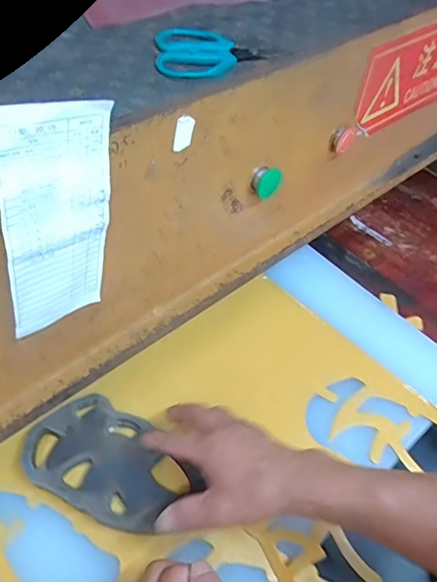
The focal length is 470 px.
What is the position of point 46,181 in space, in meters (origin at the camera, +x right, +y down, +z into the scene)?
(-0.131, -0.083, 0.355)

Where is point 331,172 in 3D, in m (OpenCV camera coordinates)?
(0.162, -0.171, 0.670)

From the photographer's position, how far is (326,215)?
70.9 centimetres

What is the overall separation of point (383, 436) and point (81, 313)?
0.381m

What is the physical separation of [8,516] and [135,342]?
22.1 centimetres

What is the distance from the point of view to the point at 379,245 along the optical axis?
2.656ft

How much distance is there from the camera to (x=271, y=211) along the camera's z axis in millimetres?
635

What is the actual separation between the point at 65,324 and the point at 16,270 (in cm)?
11.8

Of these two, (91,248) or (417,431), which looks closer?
(91,248)

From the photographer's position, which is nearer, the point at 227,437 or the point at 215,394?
the point at 227,437

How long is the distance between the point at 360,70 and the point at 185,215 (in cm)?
28.6

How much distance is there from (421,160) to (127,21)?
0.564 metres

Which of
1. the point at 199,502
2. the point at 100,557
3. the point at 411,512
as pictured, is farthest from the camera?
the point at 100,557

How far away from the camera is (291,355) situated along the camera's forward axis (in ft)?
2.215

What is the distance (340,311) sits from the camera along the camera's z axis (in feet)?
2.394

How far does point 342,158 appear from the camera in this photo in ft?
2.218

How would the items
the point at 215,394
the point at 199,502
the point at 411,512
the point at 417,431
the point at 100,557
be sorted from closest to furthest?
the point at 411,512 < the point at 199,502 < the point at 100,557 < the point at 417,431 < the point at 215,394

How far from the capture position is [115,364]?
537 mm

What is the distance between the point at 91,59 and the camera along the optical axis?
489 millimetres

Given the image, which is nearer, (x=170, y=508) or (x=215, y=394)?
(x=170, y=508)

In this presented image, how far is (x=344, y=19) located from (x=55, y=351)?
1.799 feet

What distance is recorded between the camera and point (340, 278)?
0.730m

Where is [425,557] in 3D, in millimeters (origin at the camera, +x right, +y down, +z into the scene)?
(155, 200, 349)
